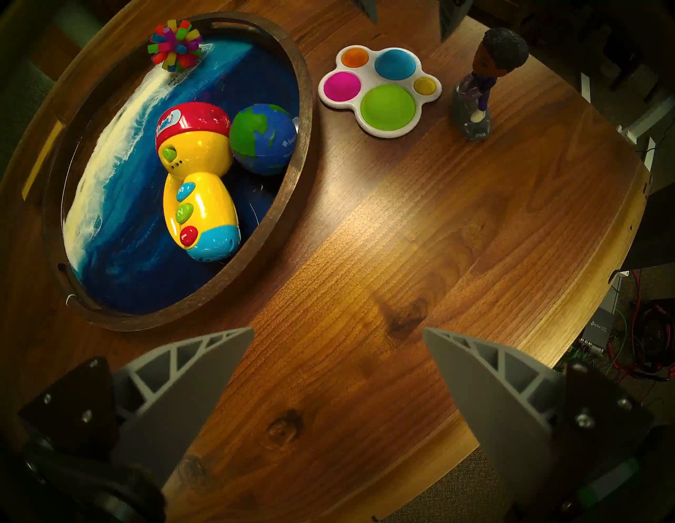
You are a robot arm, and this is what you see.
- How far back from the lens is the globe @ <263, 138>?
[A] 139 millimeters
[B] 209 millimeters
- [B] 209 millimeters
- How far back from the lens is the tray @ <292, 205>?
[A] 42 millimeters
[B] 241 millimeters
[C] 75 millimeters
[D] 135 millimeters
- [B] 241 millimeters
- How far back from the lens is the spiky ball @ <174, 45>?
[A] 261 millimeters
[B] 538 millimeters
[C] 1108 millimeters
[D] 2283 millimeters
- [A] 261 millimeters
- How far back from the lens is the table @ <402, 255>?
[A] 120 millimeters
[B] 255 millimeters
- [B] 255 millimeters
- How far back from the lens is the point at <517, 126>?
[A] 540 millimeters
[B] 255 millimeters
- [B] 255 millimeters
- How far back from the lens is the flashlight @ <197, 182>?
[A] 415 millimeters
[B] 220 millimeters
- [B] 220 millimeters
